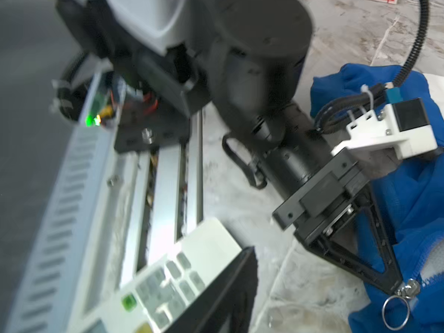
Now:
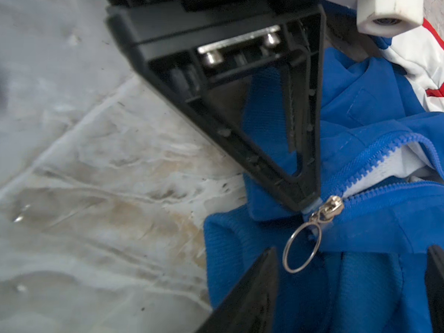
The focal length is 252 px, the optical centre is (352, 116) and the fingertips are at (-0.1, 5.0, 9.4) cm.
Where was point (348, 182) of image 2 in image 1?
[416, 269]
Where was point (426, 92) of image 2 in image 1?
out of view
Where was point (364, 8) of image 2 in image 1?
[398, 152]
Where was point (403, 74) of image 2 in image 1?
out of view
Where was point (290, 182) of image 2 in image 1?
[381, 278]
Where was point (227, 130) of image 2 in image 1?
[343, 260]
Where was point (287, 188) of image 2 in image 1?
[381, 281]
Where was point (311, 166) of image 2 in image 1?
[391, 265]
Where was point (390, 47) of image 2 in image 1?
out of view
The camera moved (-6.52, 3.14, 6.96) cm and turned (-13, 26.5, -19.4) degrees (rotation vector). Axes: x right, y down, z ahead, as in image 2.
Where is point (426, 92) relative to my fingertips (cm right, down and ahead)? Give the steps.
Match in image 1: out of view, so can't triangulate
Depth by eye ≈ 25.7 cm
Right of the camera ≈ 7.5 cm
Down from the camera ≈ -2.2 cm
From the fingertips = (right, down, depth) - fingertips = (7.5, -2.2, 25.7) - (-0.1, 5.0, 9.4) = (7.6, -7.2, 16.3) cm
Is that point where the fingertips would close? no
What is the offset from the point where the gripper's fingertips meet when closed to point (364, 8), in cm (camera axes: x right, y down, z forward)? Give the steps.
Match in image 1: (398, 152)
Lens distortion: small
Corrected for the turn = (398, 152) rotated by (13, -26.5, 19.4) degrees = (276, 88)
Parallax in x = 276 - 364 = -88 px
Pixels from centre = 276 - 352 = -76 px
Depth = (focal length × move right - pixels from centre × move ahead) / parallax = (252 × (-6.52) - (-76) × 6.96) / (-88) = (-1643.04 - (-528.96)) / (-88) = -1114.08 / (-88) = 12.7 cm
Right of the camera ≈ 0.6 cm
Down from the camera ≈ -5.1 cm
From the fingertips = (right, down, depth) - fingertips = (0.6, -5.1, 12.7) - (-0.1, 5.0, 9.4) = (0.7, -10.1, 3.3) cm
Is that point where the fingertips would close? no
